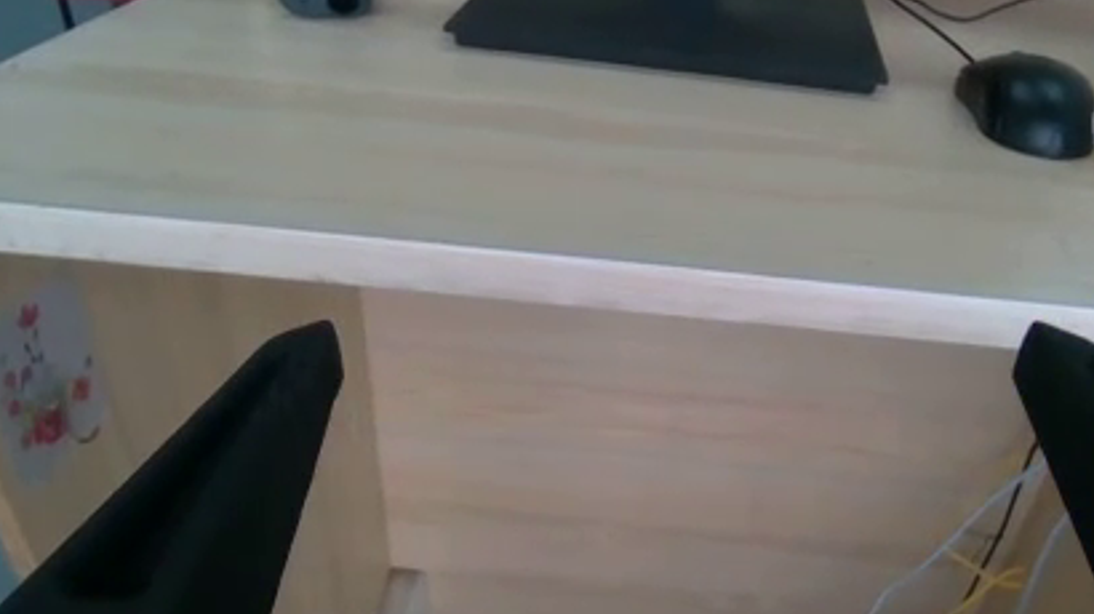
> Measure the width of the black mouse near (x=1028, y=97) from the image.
5.8 cm
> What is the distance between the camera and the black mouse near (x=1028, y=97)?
38.6 cm
